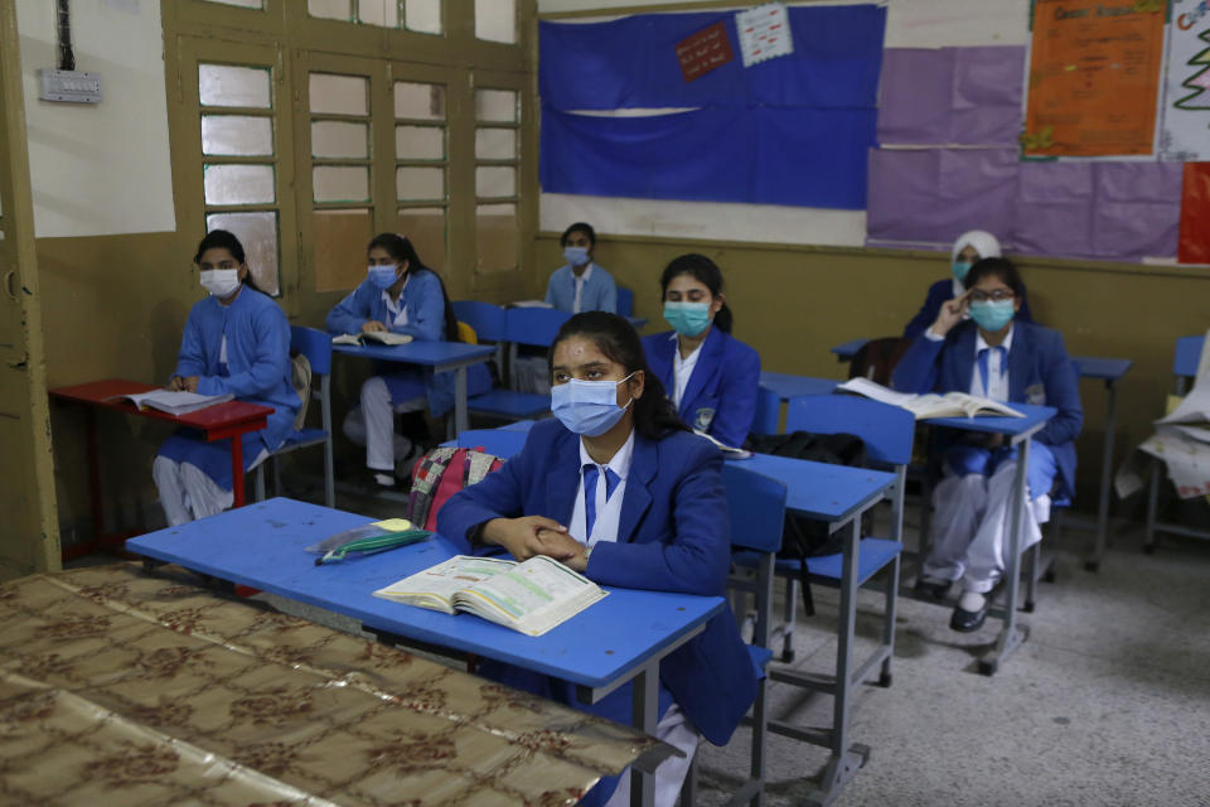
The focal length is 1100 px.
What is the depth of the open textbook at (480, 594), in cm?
189.7
